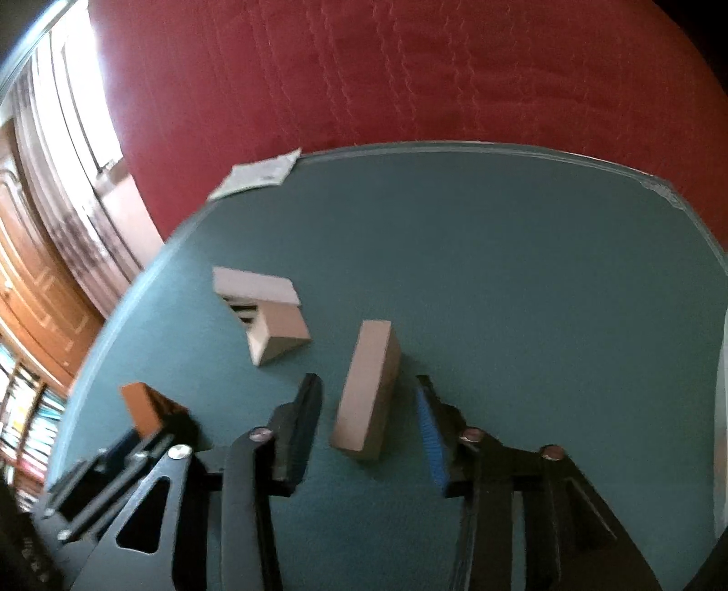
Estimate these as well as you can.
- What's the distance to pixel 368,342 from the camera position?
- I'd say 12.1 cm.
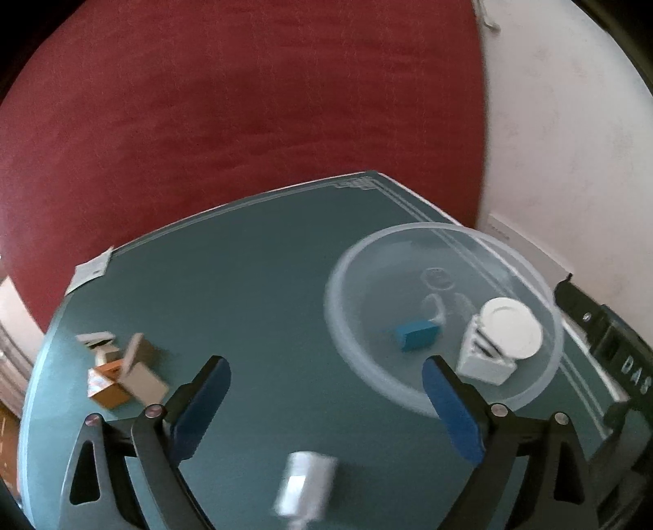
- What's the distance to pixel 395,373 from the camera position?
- I'd say 17.8 cm.
